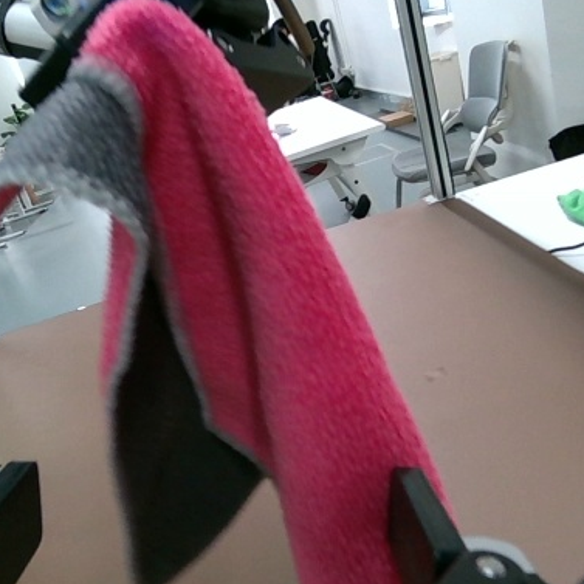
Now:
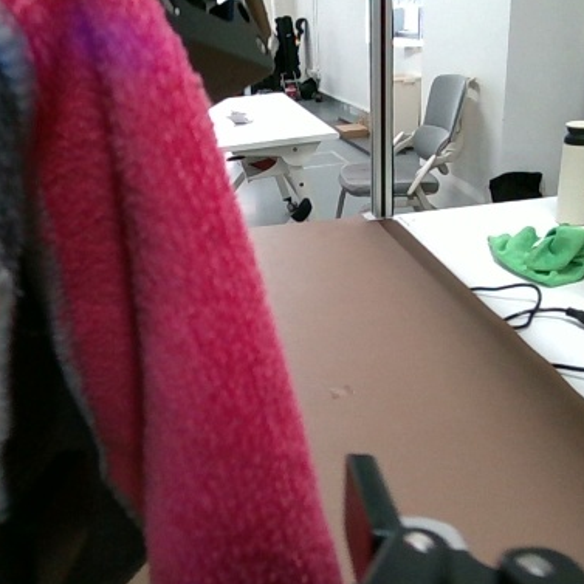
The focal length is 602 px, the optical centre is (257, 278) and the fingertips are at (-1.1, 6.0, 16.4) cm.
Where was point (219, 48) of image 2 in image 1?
[267, 70]
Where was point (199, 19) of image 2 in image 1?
[248, 50]
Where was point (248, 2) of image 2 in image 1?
[290, 24]
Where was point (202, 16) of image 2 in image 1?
[251, 47]
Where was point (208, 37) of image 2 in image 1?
[257, 63]
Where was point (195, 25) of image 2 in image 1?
[246, 56]
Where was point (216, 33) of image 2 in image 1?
[263, 58]
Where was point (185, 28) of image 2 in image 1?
[238, 60]
